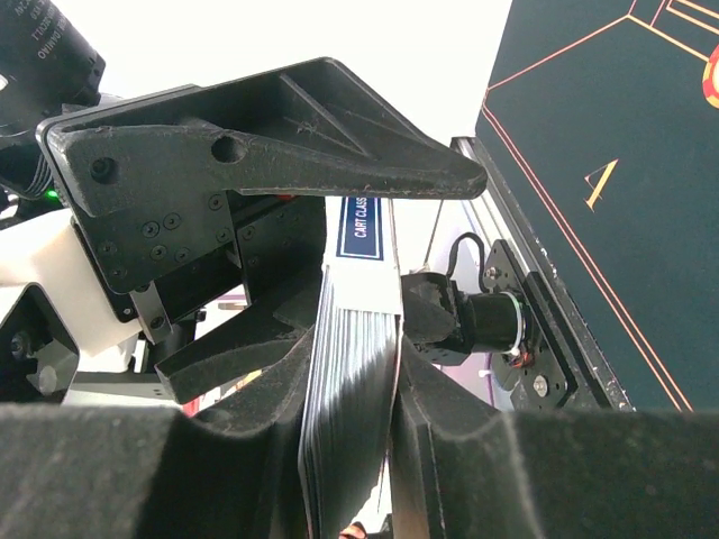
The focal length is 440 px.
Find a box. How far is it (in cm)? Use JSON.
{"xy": [365, 225], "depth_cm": 12.2}
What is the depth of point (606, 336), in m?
0.333
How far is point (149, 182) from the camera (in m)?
0.126
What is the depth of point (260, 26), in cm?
51.2
